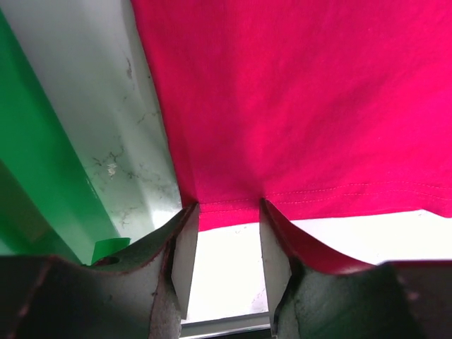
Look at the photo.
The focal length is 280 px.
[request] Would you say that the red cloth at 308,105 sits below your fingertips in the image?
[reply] no
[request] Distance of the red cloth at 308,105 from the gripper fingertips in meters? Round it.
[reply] 0.07
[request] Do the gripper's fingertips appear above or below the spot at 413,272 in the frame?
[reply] above
